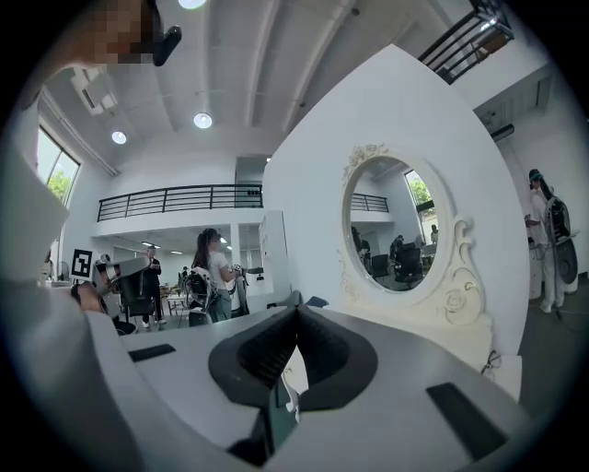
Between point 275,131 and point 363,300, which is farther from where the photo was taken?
point 275,131

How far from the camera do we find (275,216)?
202.9cm

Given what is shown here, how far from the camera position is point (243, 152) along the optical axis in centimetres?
449.1

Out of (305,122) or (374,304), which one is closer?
(374,304)

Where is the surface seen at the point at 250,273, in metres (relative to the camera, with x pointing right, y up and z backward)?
(-1.109, -0.884, -3.092)

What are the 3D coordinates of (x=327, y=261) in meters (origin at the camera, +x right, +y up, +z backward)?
(0.204, -0.183, -0.961)

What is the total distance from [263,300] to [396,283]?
1655mm

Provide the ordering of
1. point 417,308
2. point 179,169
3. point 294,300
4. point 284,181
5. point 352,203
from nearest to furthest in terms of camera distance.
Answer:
point 417,308
point 352,203
point 294,300
point 284,181
point 179,169

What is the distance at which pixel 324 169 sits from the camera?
0.914 metres

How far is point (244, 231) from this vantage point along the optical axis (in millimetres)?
4273

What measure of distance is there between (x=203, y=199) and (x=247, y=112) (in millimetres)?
3582

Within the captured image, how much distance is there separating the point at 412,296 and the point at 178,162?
614.2cm

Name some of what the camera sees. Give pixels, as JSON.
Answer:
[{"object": "mirror", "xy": [395, 226]}]

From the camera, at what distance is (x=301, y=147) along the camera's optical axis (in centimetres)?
127.5

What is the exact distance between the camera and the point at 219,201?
3.896 m

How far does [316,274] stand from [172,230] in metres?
4.472

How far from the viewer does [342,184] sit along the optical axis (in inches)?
28.24

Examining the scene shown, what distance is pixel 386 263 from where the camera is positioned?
53.2 centimetres
